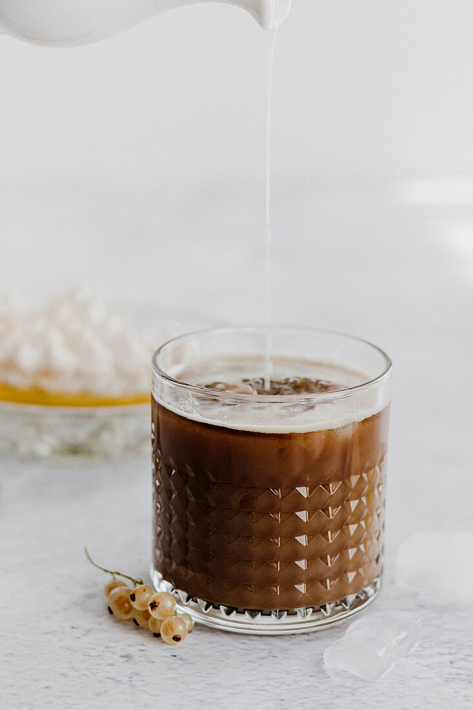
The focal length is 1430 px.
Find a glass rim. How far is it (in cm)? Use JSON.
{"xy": [268, 397], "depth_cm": 47.2}
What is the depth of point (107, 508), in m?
0.60
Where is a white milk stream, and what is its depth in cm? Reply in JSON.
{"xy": [267, 213], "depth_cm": 52.7}
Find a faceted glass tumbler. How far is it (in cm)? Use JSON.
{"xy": [270, 485], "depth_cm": 47.8}
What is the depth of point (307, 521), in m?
0.48
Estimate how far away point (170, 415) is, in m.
0.49
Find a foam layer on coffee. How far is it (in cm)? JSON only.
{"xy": [283, 406], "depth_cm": 47.5}
